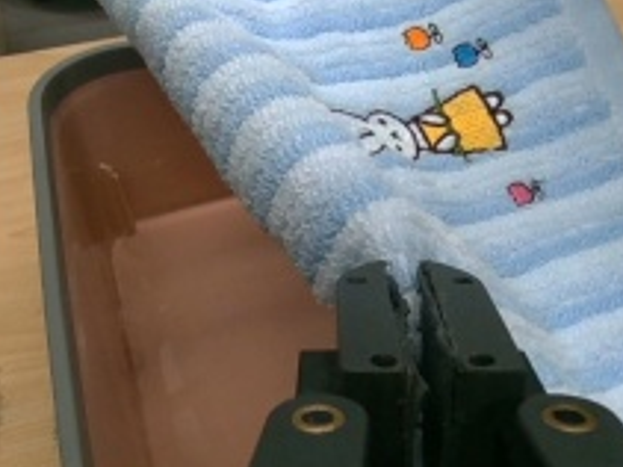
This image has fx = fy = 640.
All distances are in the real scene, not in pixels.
Point (x=574, y=314) and point (x=299, y=344) sit about 0.13 m from each other.
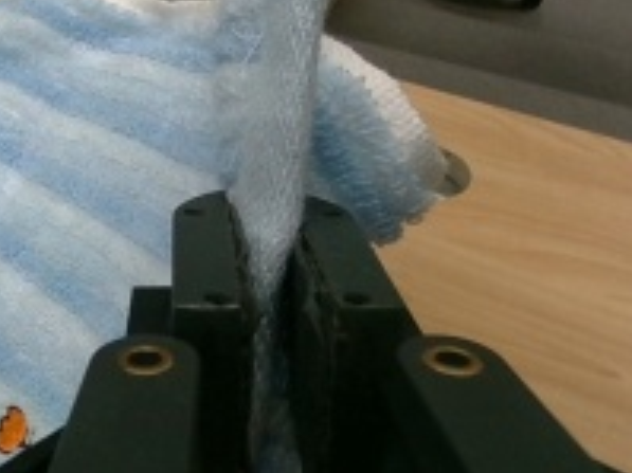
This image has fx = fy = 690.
Point (x=462, y=363) and point (x=443, y=84) sit about 1.54 m from each other.
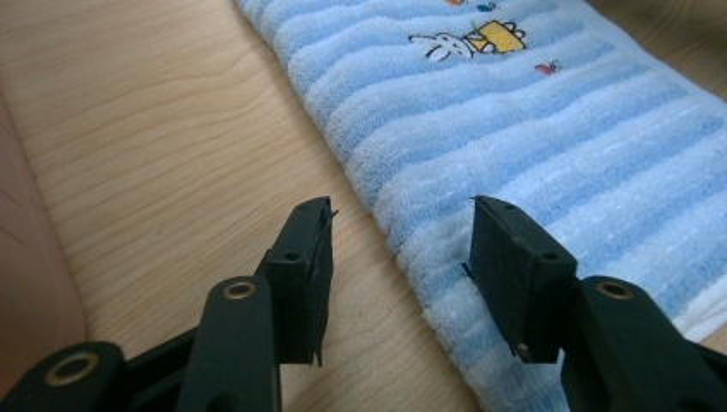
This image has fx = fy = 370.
Point (x=580, y=155) and point (x=573, y=354) sit about 0.09 m from each other.
